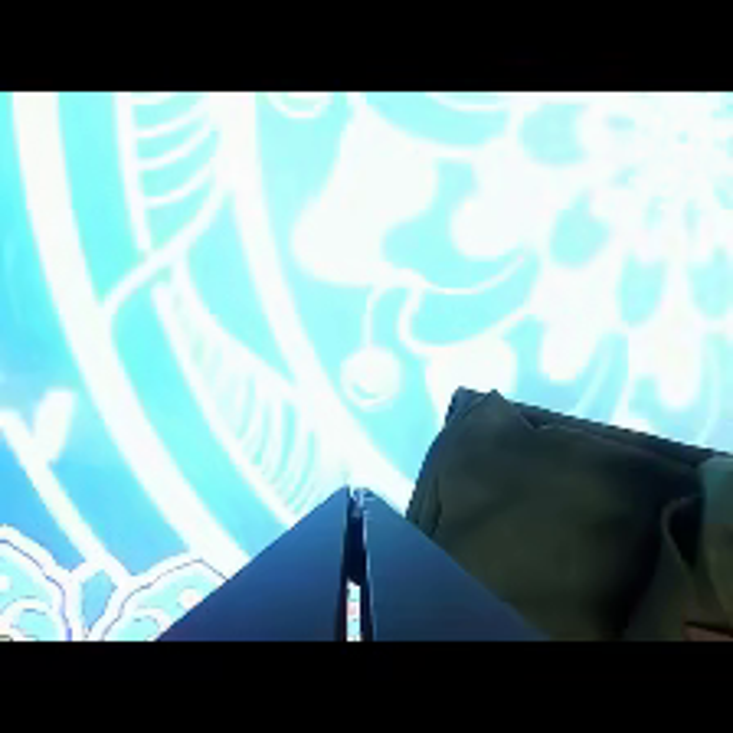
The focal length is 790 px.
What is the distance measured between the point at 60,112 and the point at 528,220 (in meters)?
0.282

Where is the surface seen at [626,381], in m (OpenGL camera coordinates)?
(0.198, -0.001, -0.546)

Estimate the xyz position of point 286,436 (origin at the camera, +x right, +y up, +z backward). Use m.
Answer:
(-0.033, -0.034, -0.466)

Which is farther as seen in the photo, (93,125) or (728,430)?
(728,430)

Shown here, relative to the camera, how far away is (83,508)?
43.1 centimetres

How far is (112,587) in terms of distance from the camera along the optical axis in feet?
1.455

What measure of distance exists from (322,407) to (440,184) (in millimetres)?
152

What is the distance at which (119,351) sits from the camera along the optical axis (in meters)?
0.425

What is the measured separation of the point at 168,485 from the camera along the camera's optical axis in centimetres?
44.6

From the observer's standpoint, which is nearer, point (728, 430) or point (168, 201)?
point (168, 201)

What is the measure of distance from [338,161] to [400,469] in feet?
0.628

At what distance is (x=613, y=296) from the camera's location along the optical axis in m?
0.531

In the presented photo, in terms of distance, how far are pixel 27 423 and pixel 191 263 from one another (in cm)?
12.2

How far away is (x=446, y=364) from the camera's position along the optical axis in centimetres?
49.5

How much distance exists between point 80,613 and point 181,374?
0.477 feet

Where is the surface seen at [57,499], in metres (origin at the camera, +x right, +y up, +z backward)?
(-0.154, -0.065, -0.426)

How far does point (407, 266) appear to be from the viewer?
0.475 meters

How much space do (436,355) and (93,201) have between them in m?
0.220

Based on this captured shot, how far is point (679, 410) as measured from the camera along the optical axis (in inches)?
22.44

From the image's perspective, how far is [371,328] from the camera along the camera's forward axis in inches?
18.65
